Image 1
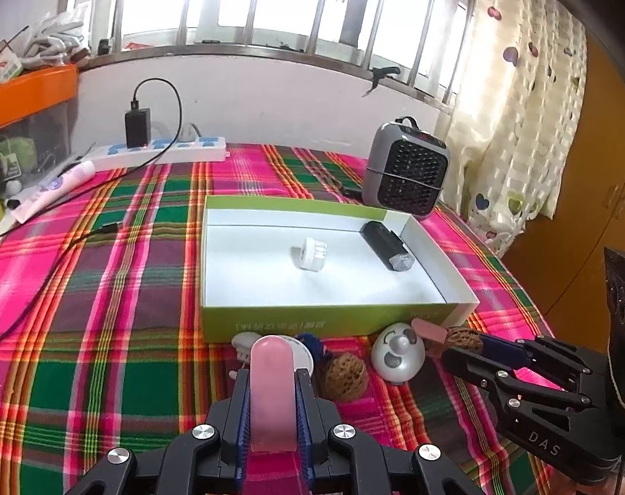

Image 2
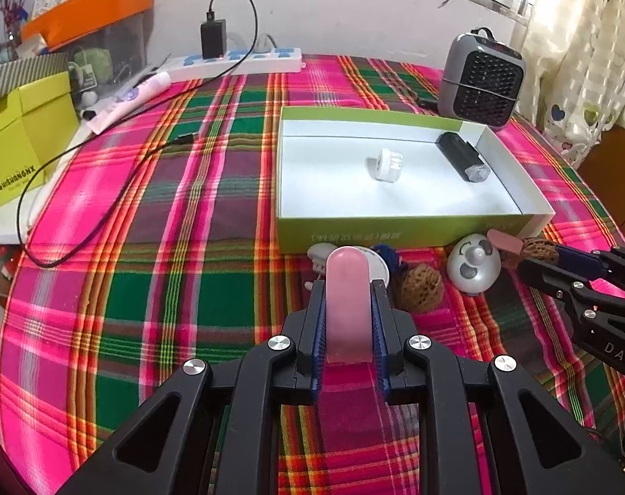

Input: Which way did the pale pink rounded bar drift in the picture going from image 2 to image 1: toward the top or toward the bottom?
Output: Toward the bottom
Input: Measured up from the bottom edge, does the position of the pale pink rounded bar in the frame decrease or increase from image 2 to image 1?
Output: Decrease
